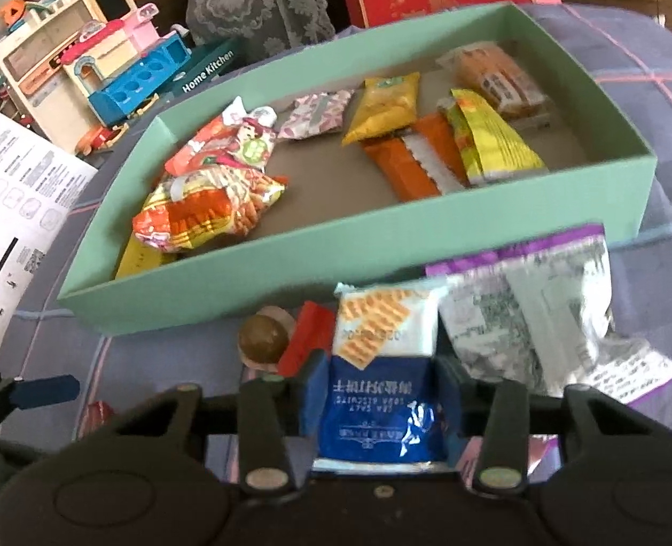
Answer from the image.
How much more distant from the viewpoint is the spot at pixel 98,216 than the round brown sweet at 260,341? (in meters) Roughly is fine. 0.09 metres.
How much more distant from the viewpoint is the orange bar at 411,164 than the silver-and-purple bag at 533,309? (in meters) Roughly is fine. 0.08 metres.
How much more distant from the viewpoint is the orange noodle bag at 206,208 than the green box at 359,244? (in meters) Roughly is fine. 0.04 metres.
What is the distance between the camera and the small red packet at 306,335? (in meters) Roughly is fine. 0.20 metres.
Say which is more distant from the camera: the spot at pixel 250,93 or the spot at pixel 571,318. The spot at pixel 250,93.
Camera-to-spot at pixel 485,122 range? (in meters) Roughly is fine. 0.19 metres.
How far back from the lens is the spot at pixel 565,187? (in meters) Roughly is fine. 0.15 metres.
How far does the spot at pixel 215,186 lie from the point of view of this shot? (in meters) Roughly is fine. 0.23 metres.
